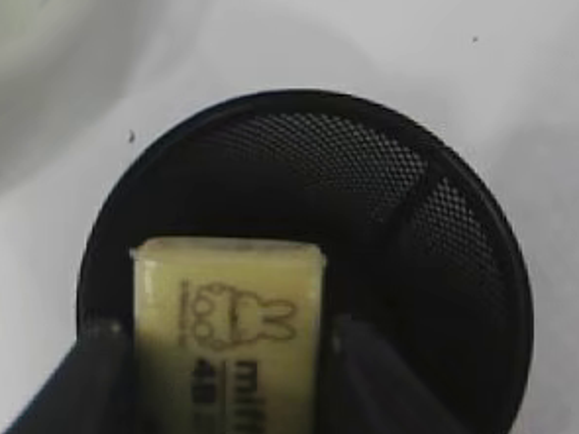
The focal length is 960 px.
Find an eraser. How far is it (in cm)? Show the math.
Location: (232, 378)
Endpoints: (140, 381), (314, 389)
Apparent size = √((314 - 140)² + (389 - 381)²) = 174 px
Actual size ≈ 2.0 cm
Distance = focal length · actual size / apparent size = 960 · 2.0 / 174 = 11.0 cm
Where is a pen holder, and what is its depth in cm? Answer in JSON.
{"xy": [422, 222], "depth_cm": 20.0}
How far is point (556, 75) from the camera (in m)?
0.30
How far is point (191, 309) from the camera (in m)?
0.11
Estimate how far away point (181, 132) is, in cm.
18.4
